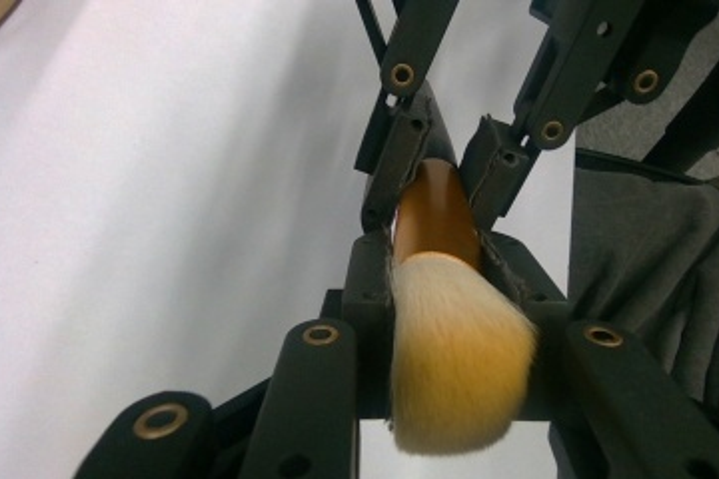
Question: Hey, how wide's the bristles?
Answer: 22 millimeters

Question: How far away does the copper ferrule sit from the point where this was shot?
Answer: 94 millimeters

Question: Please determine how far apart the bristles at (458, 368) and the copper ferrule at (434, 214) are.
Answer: 37 millimeters

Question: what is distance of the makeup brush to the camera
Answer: 68 millimeters

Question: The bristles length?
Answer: 32 millimeters

